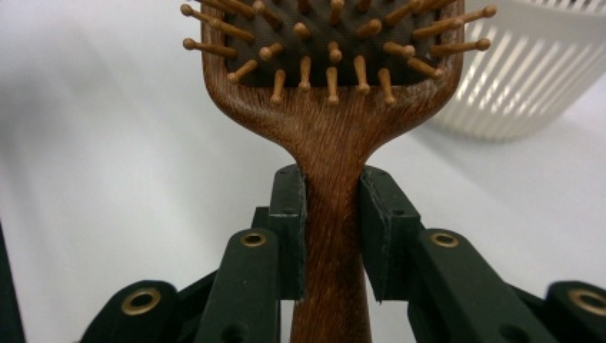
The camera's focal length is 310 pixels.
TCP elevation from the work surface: 8 cm.
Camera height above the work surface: 17 cm.
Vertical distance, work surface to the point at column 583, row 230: 0 cm.
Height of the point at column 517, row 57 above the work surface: 7 cm.
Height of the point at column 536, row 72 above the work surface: 6 cm.
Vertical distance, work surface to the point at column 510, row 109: 3 cm.
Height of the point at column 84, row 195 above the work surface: 0 cm.
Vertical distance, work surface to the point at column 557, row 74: 6 cm.
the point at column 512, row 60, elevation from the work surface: 7 cm.
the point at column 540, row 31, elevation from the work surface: 9 cm.
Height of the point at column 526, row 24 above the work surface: 9 cm.
